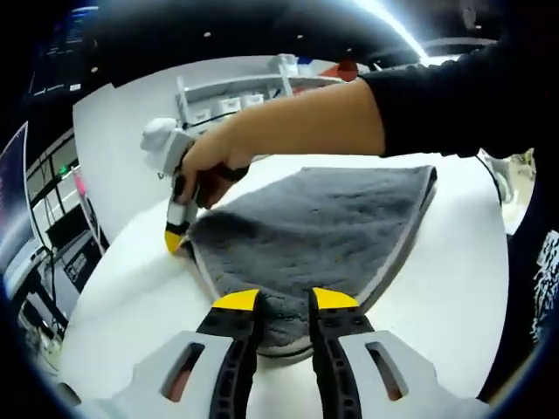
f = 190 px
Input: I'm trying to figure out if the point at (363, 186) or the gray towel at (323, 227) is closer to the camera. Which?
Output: The gray towel at (323, 227).
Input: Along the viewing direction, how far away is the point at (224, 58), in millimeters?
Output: About 2280 mm.
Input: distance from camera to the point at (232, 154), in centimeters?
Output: About 20.7 cm.
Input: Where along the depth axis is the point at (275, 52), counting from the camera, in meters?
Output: About 2.623 m.
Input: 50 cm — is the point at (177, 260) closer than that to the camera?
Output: Yes.
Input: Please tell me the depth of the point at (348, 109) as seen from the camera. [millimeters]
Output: About 149 mm.
